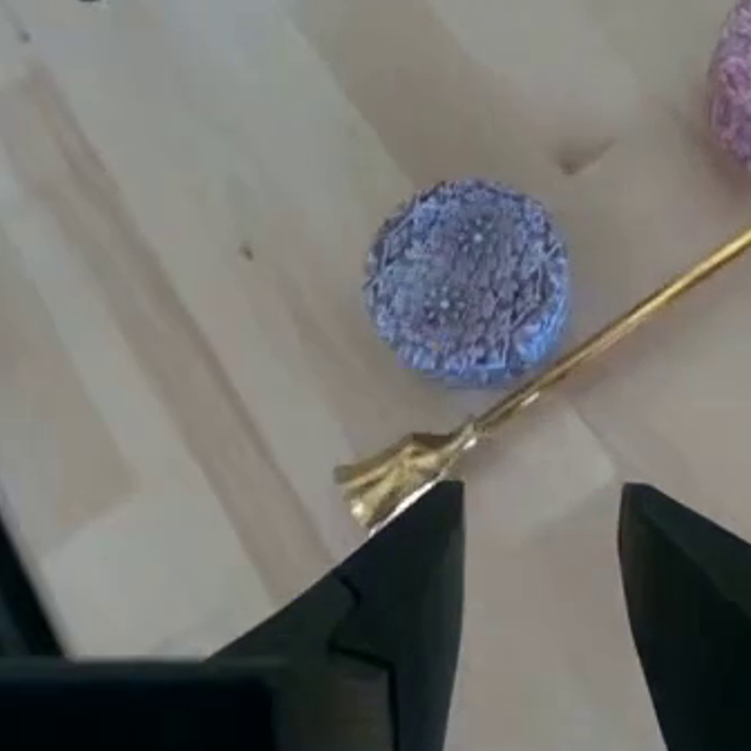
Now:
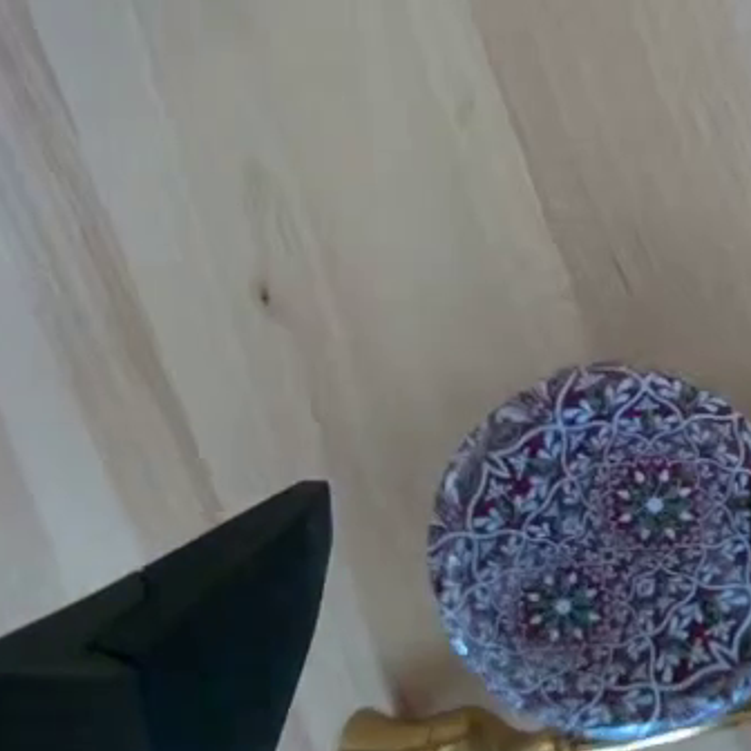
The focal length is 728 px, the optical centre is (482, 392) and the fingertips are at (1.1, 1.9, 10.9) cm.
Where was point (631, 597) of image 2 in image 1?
[478, 289]
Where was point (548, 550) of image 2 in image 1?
[429, 276]
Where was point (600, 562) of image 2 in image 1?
[458, 275]
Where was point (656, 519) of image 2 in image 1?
[480, 244]
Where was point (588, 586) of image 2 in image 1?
[455, 290]
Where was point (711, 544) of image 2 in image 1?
[511, 246]
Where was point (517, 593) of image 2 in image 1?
[417, 303]
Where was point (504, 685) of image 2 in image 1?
[422, 353]
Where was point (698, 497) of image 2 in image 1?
[498, 225]
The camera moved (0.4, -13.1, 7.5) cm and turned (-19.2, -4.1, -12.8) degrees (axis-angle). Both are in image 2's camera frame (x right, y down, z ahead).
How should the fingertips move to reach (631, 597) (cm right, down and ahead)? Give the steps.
Match in image 1: (478, 289)
Lens distortion: small
Corrected for the turn = (478, 289) rotated by (19.2, 4.1, 12.8) degrees = (588, 26)
Shift in y = 26 - 597 = -571 px
Pixels from centre = 26 - 392 = -366 px
Depth = (focal length * move down - pixels from centre * move ahead) / shift = (728 * (-13.1) - (-366) * 7.5) / (-571) = (-9536.8 - (-2745)) / (-571) = -6791.8 / (-571) = 11.9 cm
Right of the camera = (x - centre x) * depth / focal length = (631 - 482) * 11.9 / 728 = 2.4 cm
Down from the camera = (y - centre y) * depth / focal length = (597 - 392) * 11.9 / 728 = 3.4 cm
Offset = (right, down, depth) - fingertips = (2.4, 3.4, 11.9) - (1.1, 1.9, 10.9) = (1.3, 1.5, 1.0) cm
If I closed now, would that point be between the fingertips? maybe
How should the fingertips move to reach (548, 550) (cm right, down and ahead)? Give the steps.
Match in image 1: (429, 276)
Lens distortion: small
Corrected for the turn = (429, 276) rotated by (19.2, 4.1, 12.8) degrees = (538, -1)
Shift in y = -1 - 550 = -551 px
Pixels from centre = -1 - 392 = -393 px
Depth = (focal length * move down - pixels from centre * move ahead) / shift = (728 * (-13.1) - (-393) * 7.5) / (-551) = (-9536.8 - (-2947.5)) / (-551) = -6589.3 / (-551) = 12.0 cm
Right of the camera = (x - centre x) * depth / focal length = (548 - 482) * 12.0 / 728 = 1.1 cm
Down from the camera = (y - centre y) * depth / focal length = (550 - 392) * 12.0 / 728 = 2.6 cm
Offset = (right, down, depth) - fingertips = (1.1, 2.6, 12.0) - (1.1, 1.9, 10.9) = (0.0, 0.7, 1.1) cm
If I closed now, would that point be between the fingertips? maybe
